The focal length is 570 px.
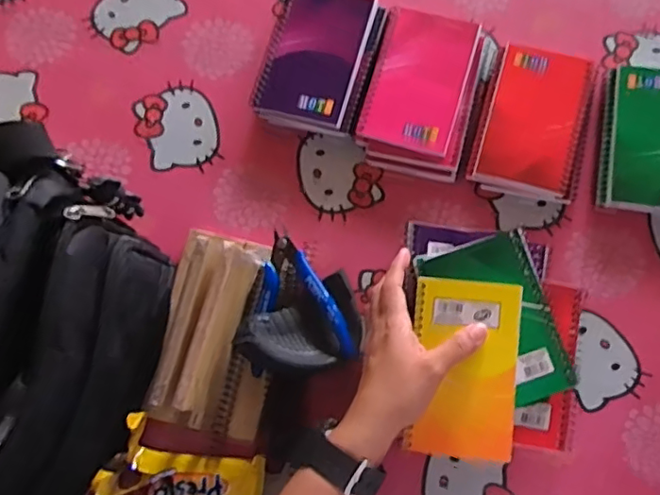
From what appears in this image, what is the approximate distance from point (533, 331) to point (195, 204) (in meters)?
0.316

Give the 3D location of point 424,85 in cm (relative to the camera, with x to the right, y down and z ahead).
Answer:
(8.7, -14.3, 51.1)

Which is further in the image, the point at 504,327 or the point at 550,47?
the point at 550,47

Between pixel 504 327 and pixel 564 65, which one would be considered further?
pixel 564 65

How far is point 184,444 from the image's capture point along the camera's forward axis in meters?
0.477

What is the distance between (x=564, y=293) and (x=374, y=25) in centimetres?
29.9

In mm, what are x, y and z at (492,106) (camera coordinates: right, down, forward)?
(149, -127, 509)

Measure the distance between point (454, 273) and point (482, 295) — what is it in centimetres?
2.9

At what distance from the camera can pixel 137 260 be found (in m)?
0.443

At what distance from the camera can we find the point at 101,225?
42.3cm

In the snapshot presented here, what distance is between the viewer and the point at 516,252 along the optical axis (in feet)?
1.427

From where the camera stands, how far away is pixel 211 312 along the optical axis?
1.421ft

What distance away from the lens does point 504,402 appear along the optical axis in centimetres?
40.4

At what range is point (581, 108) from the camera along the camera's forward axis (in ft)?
1.613

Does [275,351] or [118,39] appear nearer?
[275,351]

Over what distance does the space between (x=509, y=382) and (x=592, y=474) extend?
117 millimetres

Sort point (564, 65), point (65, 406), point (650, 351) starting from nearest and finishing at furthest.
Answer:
point (65, 406)
point (650, 351)
point (564, 65)

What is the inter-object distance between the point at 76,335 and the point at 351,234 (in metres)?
0.227

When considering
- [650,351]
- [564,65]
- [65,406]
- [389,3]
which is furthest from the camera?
[389,3]

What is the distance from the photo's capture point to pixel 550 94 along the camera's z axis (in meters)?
0.499

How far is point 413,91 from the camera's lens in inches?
20.11

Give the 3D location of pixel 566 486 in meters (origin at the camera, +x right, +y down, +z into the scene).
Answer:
(0.192, 0.194, 0.429)

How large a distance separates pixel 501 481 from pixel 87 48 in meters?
0.550
